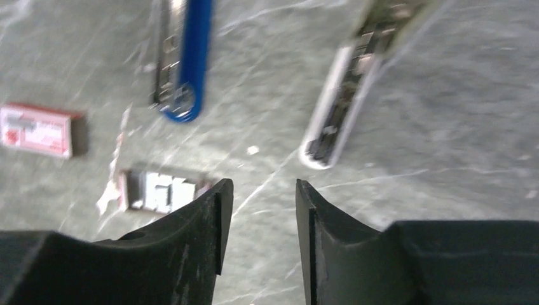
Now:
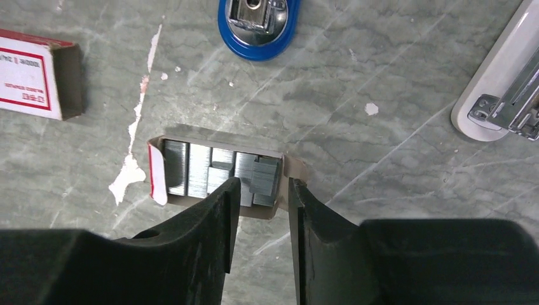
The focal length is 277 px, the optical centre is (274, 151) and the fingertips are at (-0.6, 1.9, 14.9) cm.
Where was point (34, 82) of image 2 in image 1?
[58, 137]
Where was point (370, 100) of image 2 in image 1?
[251, 144]
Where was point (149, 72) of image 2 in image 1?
[123, 130]
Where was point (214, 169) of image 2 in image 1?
[158, 190]
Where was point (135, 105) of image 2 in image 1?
[114, 149]
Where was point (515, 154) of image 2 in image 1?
[351, 178]
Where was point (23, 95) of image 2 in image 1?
[52, 145]
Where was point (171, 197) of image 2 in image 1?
[132, 210]
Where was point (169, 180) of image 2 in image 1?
[131, 197]
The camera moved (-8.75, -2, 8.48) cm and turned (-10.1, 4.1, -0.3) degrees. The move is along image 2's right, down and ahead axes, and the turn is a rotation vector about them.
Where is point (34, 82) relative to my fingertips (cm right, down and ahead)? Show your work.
Same point in image 1: (58, 137)
Lens distortion: small, but the shift is too small to rely on once the turn is undone
Estimated depth ≈ 13.5 cm
Right of the camera ≈ -11.9 cm
Down from the camera ≈ -3.4 cm
Offset = (right, down, depth) − fingertips = (-11.9, -3.4, 13.5) − (-0.6, 1.9, 14.9) = (-11.3, -5.3, -1.4) cm
Is that point where the fingertips would close? no
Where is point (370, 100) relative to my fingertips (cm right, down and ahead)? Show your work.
Same point in image 1: (251, 144)
Lens distortion: small
Without the rotation = (251, 144) rotated by (10.1, -4.1, 0.3) degrees = (230, 94)
Shift in x = 230 − 370 = -140 px
Pixels from centre = 230 − 274 = -44 px
Depth = (focal length × move right − pixels from centre × move ahead) ÷ shift = (277 × (-8.75) − (-44) × 8.48) ÷ (-140) = (-2423.75 − (-373.12)) ÷ (-140) = -2050.63 ÷ (-140) = 14.6 cm
Right of the camera = (x − centre x) × depth ÷ focal length = (370 − 274) × 14.6 ÷ 277 = 5.1 cm
Down from the camera = (y − centre y) × depth ÷ focal length = (100 − 151) × 14.6 ÷ 277 = -2.7 cm
Offset = (right, down, depth) − fingertips = (5.1, -2.7, 14.6) − (-0.6, 1.9, 14.9) = (5.7, -4.6, -0.3) cm
Is that point where the fingertips would close? no
